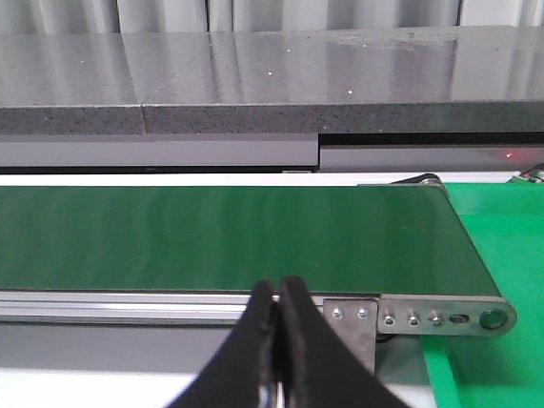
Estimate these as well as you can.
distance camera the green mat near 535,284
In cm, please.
The camera is 39.8 centimetres from the green mat near 535,284.

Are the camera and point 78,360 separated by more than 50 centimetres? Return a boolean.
False

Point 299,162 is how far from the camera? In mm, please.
The depth is 618 millimetres.

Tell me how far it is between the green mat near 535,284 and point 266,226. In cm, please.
It's about 23.3 centimetres.

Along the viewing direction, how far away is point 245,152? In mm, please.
That's 611 millimetres.

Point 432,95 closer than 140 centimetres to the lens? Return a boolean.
True

